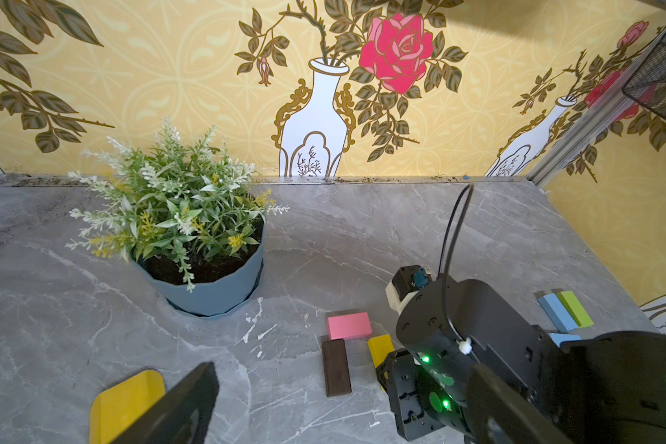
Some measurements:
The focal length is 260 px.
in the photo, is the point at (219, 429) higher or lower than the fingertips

Lower.

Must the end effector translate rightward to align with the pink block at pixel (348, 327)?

Yep.

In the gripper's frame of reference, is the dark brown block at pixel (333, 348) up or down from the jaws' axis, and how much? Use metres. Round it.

Down by 0.20 m.

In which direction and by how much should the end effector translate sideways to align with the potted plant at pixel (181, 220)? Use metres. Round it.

Left by 0.12 m.

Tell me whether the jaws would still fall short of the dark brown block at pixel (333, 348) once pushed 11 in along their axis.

Nope.

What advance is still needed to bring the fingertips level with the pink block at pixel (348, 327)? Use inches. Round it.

8 in.

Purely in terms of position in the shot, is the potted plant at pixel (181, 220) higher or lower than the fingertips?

Higher.

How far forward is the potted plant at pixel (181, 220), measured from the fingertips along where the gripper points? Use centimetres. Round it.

12 cm.

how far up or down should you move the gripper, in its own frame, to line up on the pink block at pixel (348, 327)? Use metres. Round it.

Down by 0.19 m.

